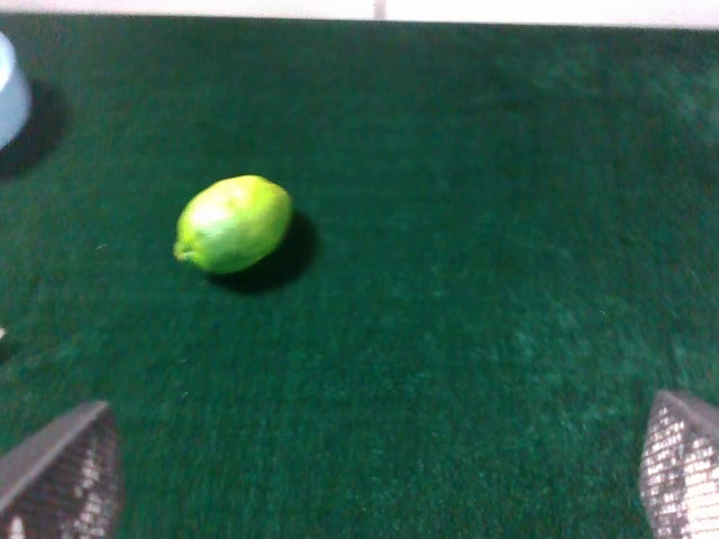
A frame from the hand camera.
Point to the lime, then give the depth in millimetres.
<233, 224>, 474 millimetres
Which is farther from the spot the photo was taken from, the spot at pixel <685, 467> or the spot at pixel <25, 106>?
spot at pixel <25, 106>
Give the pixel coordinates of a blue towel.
no blue towel in view
